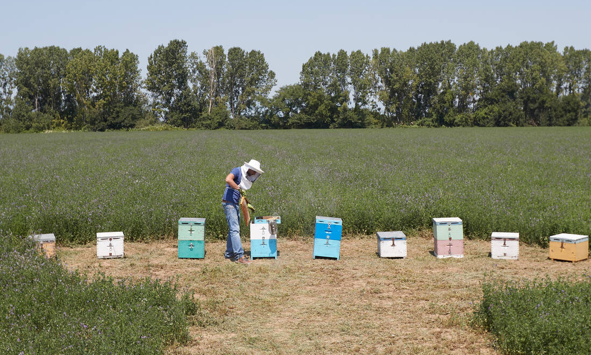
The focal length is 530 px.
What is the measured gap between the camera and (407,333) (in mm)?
7391

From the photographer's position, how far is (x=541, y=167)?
75.7 feet

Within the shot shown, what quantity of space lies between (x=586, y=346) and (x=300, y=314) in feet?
13.0

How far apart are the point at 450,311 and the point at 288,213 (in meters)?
6.68

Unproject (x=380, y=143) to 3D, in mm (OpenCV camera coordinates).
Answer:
(6656, -2630, 41290)

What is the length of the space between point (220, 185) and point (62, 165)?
446 inches

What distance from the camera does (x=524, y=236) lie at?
1290cm

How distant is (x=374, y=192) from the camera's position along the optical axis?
16.1m

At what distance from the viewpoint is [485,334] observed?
723 centimetres

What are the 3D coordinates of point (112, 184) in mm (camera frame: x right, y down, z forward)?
(-6279, 233, 18163)

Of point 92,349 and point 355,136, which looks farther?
point 355,136

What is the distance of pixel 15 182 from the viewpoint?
1917 centimetres

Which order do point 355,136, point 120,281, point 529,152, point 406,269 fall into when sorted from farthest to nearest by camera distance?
1. point 355,136
2. point 529,152
3. point 406,269
4. point 120,281

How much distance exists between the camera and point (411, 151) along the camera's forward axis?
32.0 m

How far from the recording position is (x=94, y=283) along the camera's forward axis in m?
8.47

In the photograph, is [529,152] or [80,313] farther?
[529,152]

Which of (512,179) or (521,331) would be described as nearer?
(521,331)

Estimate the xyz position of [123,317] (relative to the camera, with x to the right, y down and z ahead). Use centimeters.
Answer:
(-229, 186, 701)

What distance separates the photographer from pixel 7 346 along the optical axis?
6.23m

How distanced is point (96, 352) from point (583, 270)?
29.9 ft

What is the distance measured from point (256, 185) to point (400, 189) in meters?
5.03

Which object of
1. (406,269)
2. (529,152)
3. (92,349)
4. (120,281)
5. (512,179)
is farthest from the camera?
(529,152)

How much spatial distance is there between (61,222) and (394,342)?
377 inches
